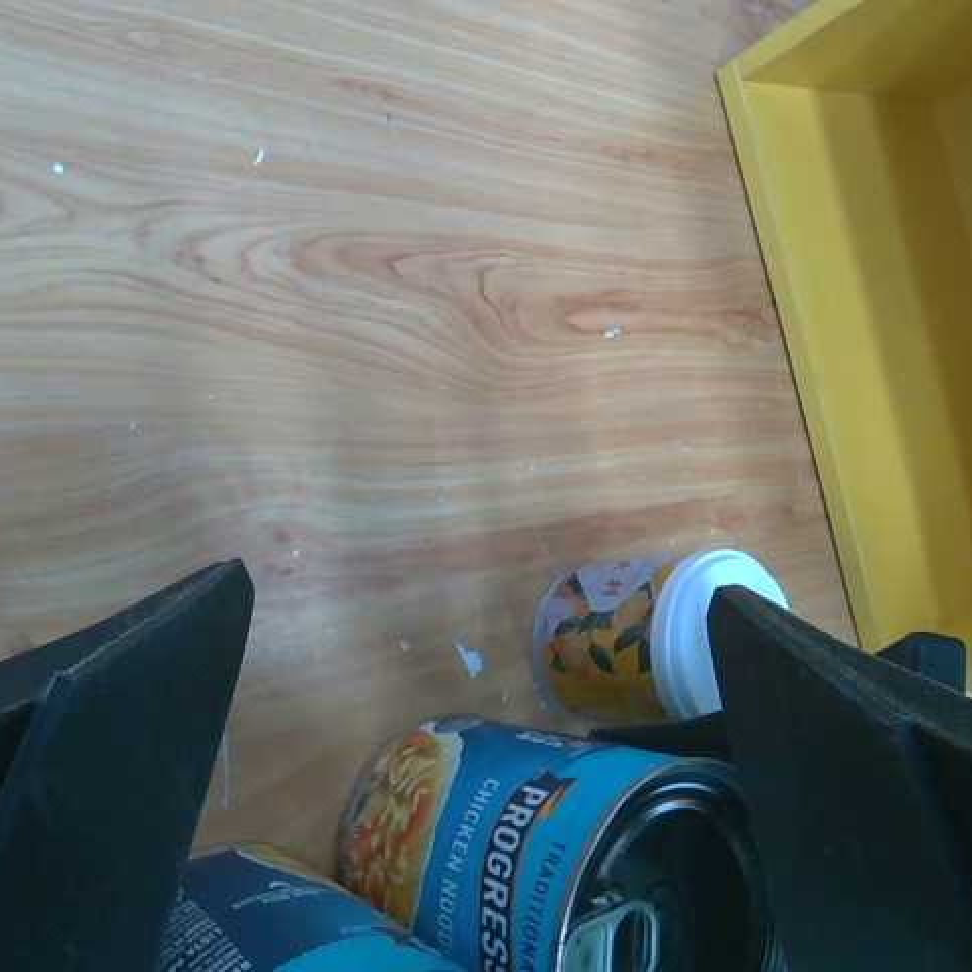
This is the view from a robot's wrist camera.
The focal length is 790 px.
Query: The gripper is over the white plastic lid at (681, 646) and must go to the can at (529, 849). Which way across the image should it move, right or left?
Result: left
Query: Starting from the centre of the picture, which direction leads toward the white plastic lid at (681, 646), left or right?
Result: right
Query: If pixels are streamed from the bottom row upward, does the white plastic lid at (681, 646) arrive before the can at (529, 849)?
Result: no
